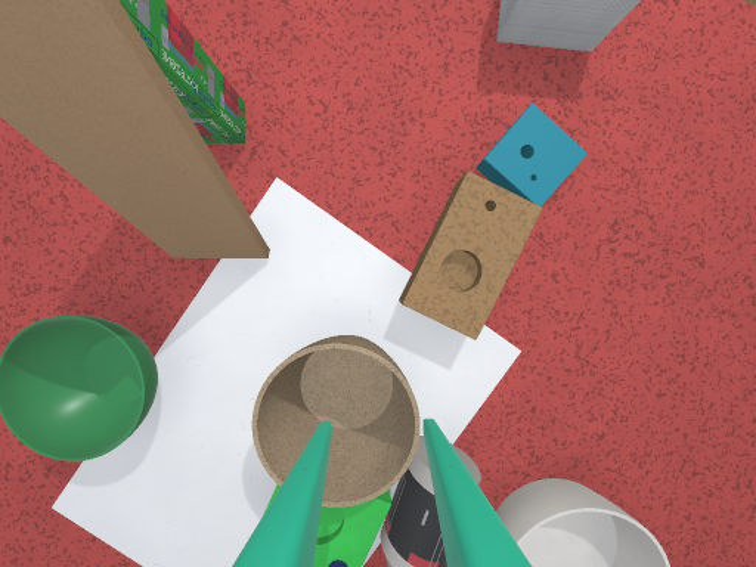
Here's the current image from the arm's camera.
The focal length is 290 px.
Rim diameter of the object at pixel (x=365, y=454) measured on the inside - 11cm
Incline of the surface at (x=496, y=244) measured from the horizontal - 0°
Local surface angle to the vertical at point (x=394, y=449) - 7°
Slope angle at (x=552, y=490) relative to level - 77°
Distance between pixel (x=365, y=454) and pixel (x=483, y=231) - 21cm
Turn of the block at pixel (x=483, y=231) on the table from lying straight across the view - 64°
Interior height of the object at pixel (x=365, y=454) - 7cm
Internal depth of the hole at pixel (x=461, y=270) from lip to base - 1cm
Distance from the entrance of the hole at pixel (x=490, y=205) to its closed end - 2cm
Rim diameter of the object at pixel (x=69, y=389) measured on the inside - 11cm
